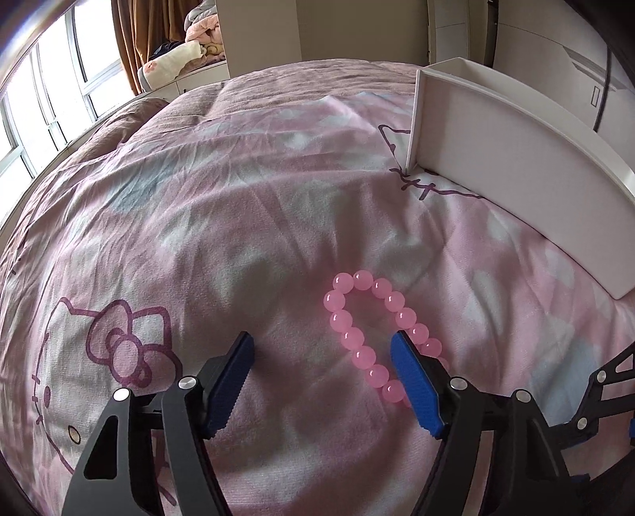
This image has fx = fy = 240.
Point to a white box.
Answer:
(516, 175)
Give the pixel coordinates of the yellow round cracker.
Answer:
no yellow round cracker visible
